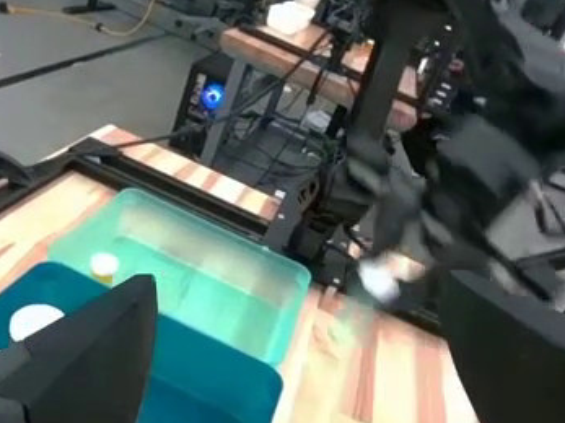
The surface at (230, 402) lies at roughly 51 centimetres from the camera.
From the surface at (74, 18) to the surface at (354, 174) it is 461 centimetres.
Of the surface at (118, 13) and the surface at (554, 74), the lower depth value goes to the surface at (554, 74).
